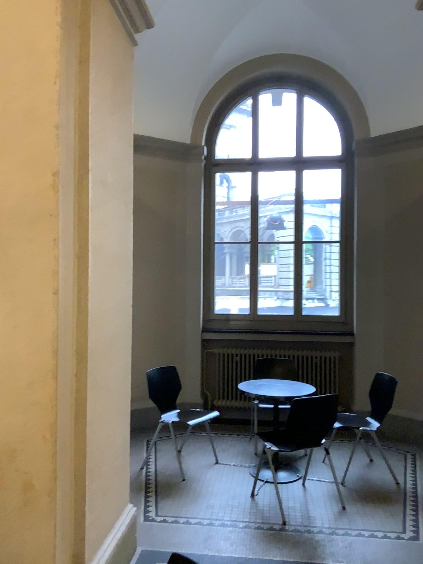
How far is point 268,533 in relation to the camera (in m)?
2.96

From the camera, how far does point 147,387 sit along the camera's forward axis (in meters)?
4.35

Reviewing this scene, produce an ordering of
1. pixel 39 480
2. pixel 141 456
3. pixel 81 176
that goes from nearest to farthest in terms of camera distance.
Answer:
pixel 39 480 < pixel 81 176 < pixel 141 456

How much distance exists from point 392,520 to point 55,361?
2.57m

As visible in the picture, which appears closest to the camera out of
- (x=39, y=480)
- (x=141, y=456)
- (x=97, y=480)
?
(x=39, y=480)

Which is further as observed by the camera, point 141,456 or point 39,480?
point 141,456

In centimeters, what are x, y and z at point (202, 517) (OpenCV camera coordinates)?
(-7, 160, 316)

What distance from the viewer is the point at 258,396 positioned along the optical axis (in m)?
3.81

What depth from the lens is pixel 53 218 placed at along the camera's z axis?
1918 mm

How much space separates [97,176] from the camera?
7.34 ft

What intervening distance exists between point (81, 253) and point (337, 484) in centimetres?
280

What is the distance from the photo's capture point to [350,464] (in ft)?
13.3

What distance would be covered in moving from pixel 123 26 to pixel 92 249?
1310mm

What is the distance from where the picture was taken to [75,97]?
6.86ft

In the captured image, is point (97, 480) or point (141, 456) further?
point (141, 456)

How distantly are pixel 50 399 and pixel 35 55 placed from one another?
1412 millimetres

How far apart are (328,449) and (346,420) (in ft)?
2.23

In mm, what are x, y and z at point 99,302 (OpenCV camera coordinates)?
(-551, 104, 2281)

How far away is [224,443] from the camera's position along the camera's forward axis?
4.61 m

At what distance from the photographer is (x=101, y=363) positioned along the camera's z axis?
2316mm

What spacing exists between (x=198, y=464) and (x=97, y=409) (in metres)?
2.09

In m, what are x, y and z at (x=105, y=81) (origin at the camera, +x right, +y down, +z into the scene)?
(-0.53, -0.99, 2.34)
